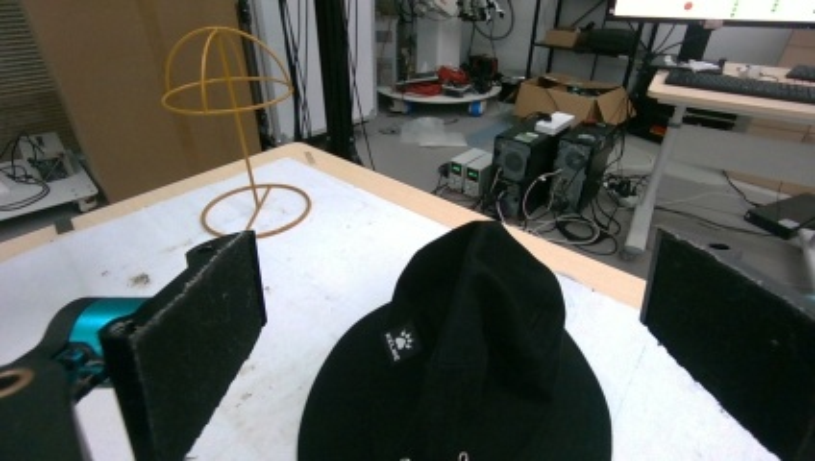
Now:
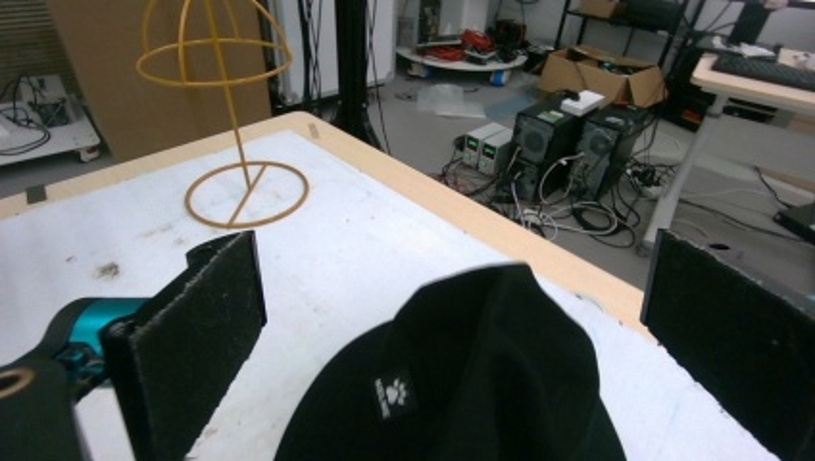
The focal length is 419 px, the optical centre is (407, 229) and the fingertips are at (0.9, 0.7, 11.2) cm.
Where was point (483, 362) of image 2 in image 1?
[468, 282]
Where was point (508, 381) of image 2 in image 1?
[489, 297]
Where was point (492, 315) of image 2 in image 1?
[473, 249]
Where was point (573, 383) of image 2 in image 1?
[544, 308]
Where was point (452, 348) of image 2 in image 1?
[446, 295]
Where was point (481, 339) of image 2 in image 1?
[465, 267]
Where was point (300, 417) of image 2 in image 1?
[323, 378]
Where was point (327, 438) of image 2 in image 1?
[348, 389]
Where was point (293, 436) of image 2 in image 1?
[318, 391]
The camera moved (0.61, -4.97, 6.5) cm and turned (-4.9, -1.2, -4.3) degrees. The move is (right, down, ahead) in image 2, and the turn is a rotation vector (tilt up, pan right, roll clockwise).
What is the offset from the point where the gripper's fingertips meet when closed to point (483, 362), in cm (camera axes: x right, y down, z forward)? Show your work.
Match in image 1: (468, 282)
Lens distortion: small
Corrected for the turn = (468, 282) rotated by (4.9, 1.2, 4.3) degrees = (474, 251)
Parallax in y = 251 - 362 = -111 px
Pixels from centre = 251 - 229 = 22 px
Depth = (focal length × move down - pixels from centre × move ahead) / parallax = (419 × (-4.97) - 22 × 6.5) / (-111) = (-2082.43 - 143) / (-111) = -2225.43 / (-111) = 20.0 cm
Right of the camera = (x - centre x) × depth / focal length = (483 - 407) × 20.0 / 419 = 3.6 cm
Down from the camera = (y - centre y) × depth / focal length = (362 - 229) × 20.0 / 419 = 6.3 cm
Offset = (right, down, depth) - fingertips = (3.6, 6.3, 20.0) - (0.9, 0.7, 11.2) = (2.7, 5.6, 8.8) cm
Between the fingers? no
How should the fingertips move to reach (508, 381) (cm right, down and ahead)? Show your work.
Match in image 1: (489, 297)
Lens distortion: small
Corrected for the turn = (489, 297) rotated by (4.9, 1.2, 4.3) degrees = (493, 267)
Parallax in y = 267 - 381 = -114 px
Pixels from centre = 267 - 229 = 38 px
Depth = (focal length × move down - pixels from centre × move ahead) / parallax = (419 × (-4.97) - 38 × 6.5) / (-114) = (-2082.43 - 247) / (-114) = -2329.43 / (-114) = 20.4 cm
Right of the camera = (x - centre x) × depth / focal length = (508 - 407) × 20.4 / 419 = 4.9 cm
Down from the camera = (y - centre y) × depth / focal length = (381 - 229) × 20.4 / 419 = 7.4 cm
Offset = (right, down, depth) - fingertips = (4.9, 7.4, 20.4) - (0.9, 0.7, 11.2) = (4.0, 6.7, 9.2) cm
Between the fingers? no
